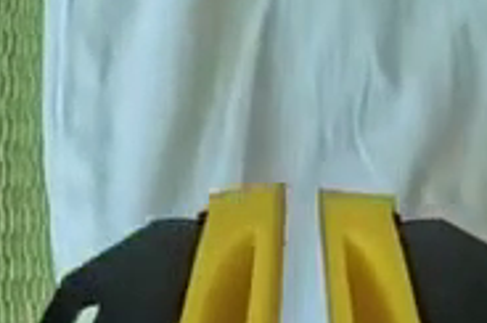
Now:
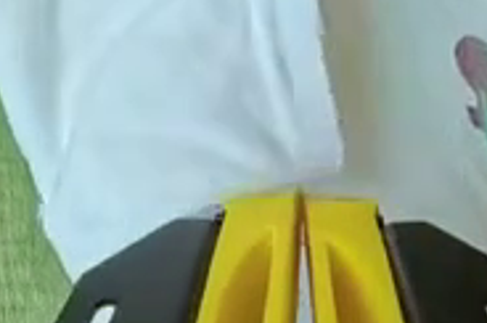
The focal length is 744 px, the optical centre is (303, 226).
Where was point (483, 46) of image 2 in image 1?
out of view
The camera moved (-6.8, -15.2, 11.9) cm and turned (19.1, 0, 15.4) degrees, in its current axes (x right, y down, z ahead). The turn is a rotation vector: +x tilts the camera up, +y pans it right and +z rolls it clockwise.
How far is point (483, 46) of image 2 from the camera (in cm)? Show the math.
Same point in image 1: out of view, so can't triangulate
Depth by eye ≈ 43.3 cm
